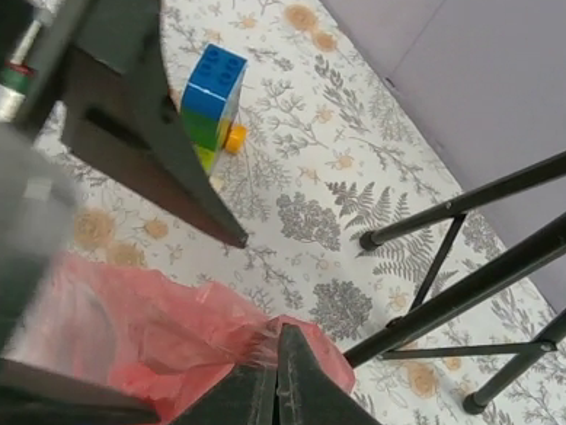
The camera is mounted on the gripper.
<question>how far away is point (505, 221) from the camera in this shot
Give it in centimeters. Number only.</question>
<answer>60.6</answer>
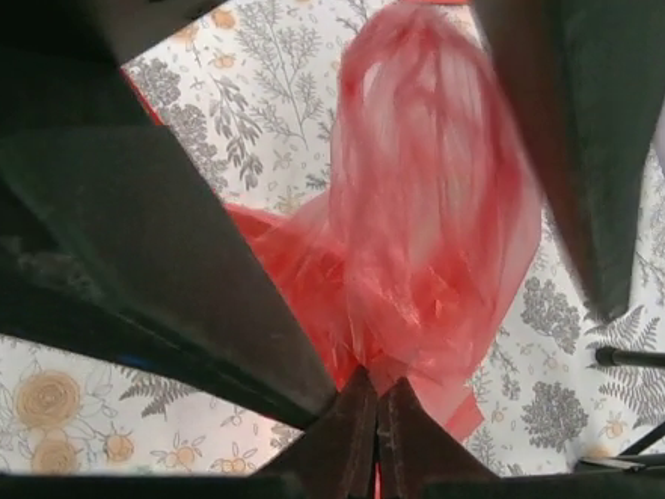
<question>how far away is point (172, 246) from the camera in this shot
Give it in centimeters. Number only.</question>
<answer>8.5</answer>
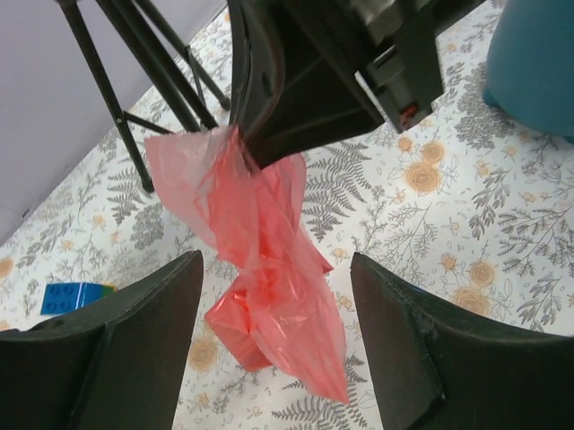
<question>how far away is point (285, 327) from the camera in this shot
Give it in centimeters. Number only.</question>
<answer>19.8</answer>
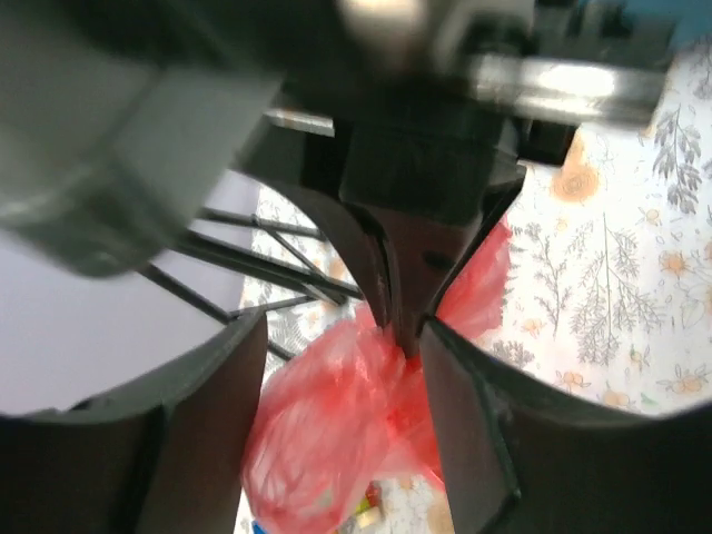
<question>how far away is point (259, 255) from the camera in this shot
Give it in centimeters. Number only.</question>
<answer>37.6</answer>
